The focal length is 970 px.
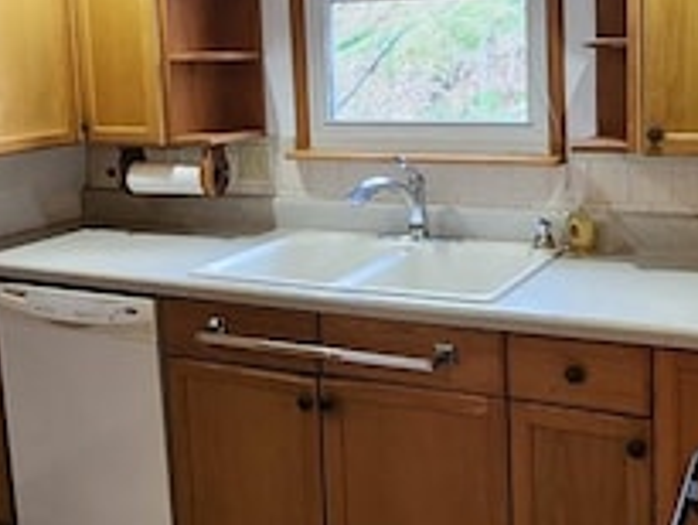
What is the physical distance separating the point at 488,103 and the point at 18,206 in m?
1.57

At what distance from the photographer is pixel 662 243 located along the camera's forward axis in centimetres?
247

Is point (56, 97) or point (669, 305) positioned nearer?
point (669, 305)

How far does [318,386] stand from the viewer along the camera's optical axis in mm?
2305

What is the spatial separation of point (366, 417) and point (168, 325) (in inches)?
22.5

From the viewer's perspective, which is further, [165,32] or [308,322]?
[165,32]

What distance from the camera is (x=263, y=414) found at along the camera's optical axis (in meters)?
2.41

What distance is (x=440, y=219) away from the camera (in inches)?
110

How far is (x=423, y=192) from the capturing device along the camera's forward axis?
2.76m

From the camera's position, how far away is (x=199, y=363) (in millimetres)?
2464

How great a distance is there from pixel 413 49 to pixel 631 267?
0.93 m

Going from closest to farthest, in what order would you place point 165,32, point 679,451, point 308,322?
point 679,451 < point 308,322 < point 165,32

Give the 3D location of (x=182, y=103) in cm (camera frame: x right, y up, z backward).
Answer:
(-49, 48, -289)

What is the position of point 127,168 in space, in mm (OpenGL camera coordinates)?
(-704, 309, -3136)

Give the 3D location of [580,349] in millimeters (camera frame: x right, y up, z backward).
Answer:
(476, -173, -1972)

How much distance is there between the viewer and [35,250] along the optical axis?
9.54 feet

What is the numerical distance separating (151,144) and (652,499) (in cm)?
176

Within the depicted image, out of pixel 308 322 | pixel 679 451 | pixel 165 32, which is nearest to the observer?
pixel 679 451

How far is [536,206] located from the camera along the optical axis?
2654 millimetres

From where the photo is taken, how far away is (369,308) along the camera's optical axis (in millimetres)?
2184

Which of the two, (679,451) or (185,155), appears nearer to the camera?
(679,451)

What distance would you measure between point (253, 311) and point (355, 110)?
857 mm

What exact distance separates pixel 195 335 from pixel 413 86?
979 millimetres
